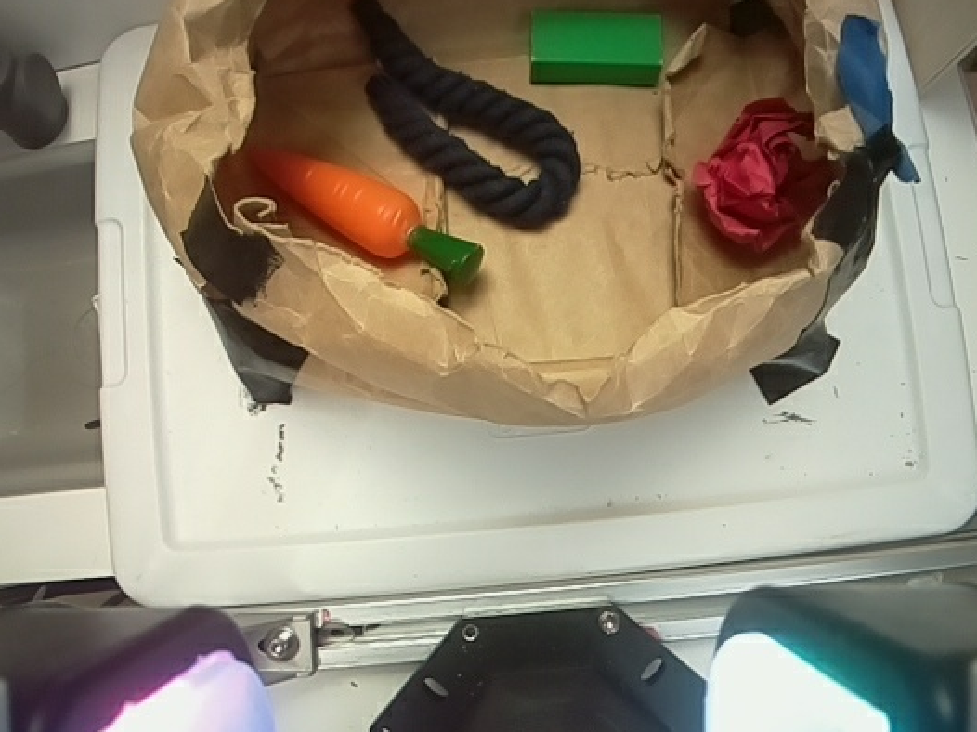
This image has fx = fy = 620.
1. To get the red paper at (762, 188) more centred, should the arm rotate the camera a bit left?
no
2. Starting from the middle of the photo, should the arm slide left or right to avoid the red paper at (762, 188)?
left
